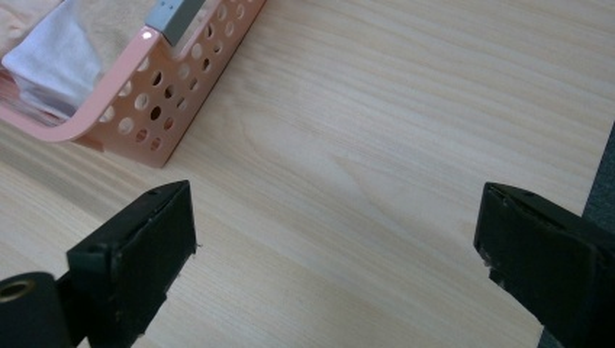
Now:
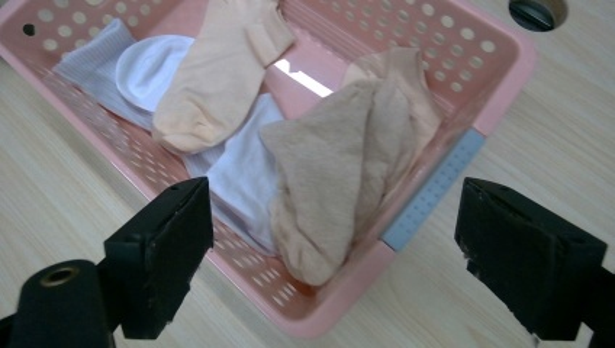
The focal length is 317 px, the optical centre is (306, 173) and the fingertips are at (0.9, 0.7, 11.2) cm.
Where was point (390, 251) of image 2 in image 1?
[155, 33]
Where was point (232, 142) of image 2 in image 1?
[39, 26]
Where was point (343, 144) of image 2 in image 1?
out of view
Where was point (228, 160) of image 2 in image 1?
[34, 42]
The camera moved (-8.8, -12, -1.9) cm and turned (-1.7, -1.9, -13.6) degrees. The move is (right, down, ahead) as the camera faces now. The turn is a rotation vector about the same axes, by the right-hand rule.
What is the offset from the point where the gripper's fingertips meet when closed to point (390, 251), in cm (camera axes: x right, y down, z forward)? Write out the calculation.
In image 1: (155, 33)
Lens distortion: small
With the camera's turn undone = (155, 33) rotated by (1.7, 1.9, 13.6) degrees = (204, -7)
Disparity in y = -7 - 251 = -258 px
Pixels from centre = -7 - 173 = -180 px
Depth = (focal length · move down - pixels from centre · move ahead) / disparity = (317 · (-12) - (-180) · (-1.9)) / (-258) = (-3804 - 342) / (-258) = -4146 / (-258) = 16.1 cm
Right of the camera = (x - centre x) · depth / focal length = (390 - 306) · 16.1 / 317 = 4.3 cm
Down from the camera = (y - centre y) · depth / focal length = (251 - 173) · 16.1 / 317 = 4.0 cm
Offset = (right, down, depth) - fingertips = (4.3, 4.0, 16.1) - (0.9, 0.7, 11.2) = (3.4, 3.3, 4.9) cm
Between the fingers? no
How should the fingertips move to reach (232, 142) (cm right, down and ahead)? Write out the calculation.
In image 1: (39, 26)
Lens distortion: small
With the camera's turn undone = (39, 26) rotated by (1.7, 1.9, 13.6) degrees = (94, -39)
Disparity in y = -39 - 142 = -181 px
Pixels from centre = -39 - 173 = -212 px
Depth = (focal length · move down - pixels from centre · move ahead) / disparity = (317 · (-12) - (-212) · (-1.9)) / (-181) = (-3804 - 402.8) / (-181) = -4206.8 / (-181) = 23.2 cm
Right of the camera = (x - centre x) · depth / focal length = (232 - 306) · 23.2 / 317 = -5.4 cm
Down from the camera = (y - centre y) · depth / focal length = (142 - 173) · 23.2 / 317 = -2.3 cm
Offset = (right, down, depth) - fingertips = (-5.4, -2.3, 23.2) - (0.9, 0.7, 11.2) = (-6.3, -3.0, 12.0) cm
Between the fingers? no
